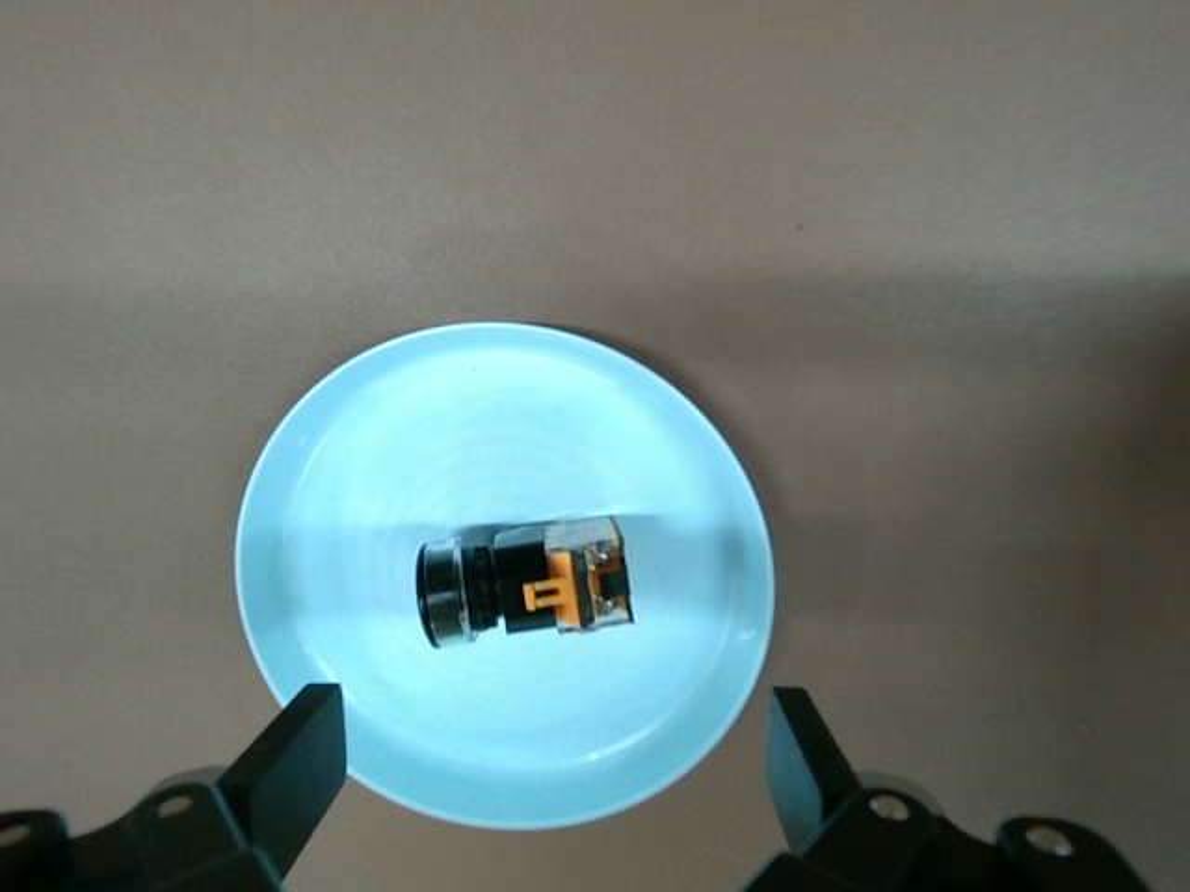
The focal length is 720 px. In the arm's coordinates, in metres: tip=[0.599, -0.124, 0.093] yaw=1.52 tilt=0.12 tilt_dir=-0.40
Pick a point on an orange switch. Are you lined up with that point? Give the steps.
Orange switch: pixel (528, 588)
Going straight down, the gripper lands at: (575, 613)
Offset right in the image ≈ -0.014 m
Offset up in the image ≈ 0.008 m
Image right, in the arm's axes = (cos(yaw), sin(yaw)) = (cos(1.52), sin(1.52)) = (0.051, 0.999)
Image up, in the arm's axes = (-sin(yaw), cos(yaw)) = (-0.999, 0.051)
Move = offset right × image right + offset up × image up = -0.014 × (0.051, 0.999) + 0.008 × (-0.999, 0.051) = (-0.009, -0.014) m
New position = tip + move = (0.599, -0.124) + (-0.009, -0.014) = (0.590, -0.138) m
Distance to move = √((-0.009)² + (-0.014)²) = 0.017 m
Lined up (within 0.02 m)? 0.017 < 0.02, so yes
